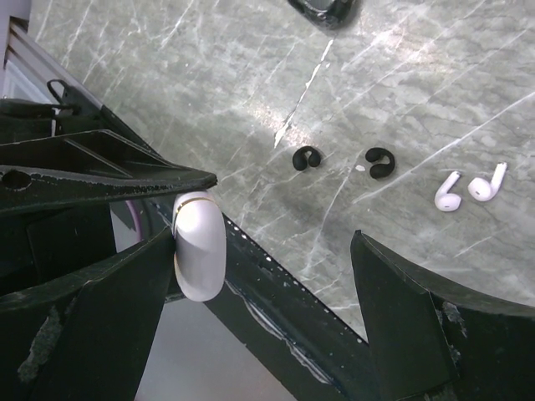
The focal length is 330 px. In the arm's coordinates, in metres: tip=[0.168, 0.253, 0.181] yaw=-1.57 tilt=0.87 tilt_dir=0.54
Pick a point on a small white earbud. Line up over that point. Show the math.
Small white earbud: at (483, 191)
Going straight down, the gripper lands at: (370, 193)
Error right in the image ≈ 0.086 m
Error up in the image ≈ 0.009 m
Image right, in the arm's axes = (cos(yaw), sin(yaw)) = (cos(-1.57), sin(-1.57)) = (0.001, -1.000)
Image up, in the arm's axes = (-sin(yaw), cos(yaw)) = (1.000, 0.001)
Move = error right * image right + error up * image up = 0.086 * (0.001, -1.000) + 0.009 * (1.000, 0.001) = (0.009, -0.086) m
New position = tip + move = (0.168, 0.253) + (0.009, -0.086) = (0.177, 0.167) m
Length of the move = sqrt(0.009^2 + (-0.086)^2) = 0.086 m
Lined up before the move (within 0.02 m)? 0.086 >= 0.02, so no
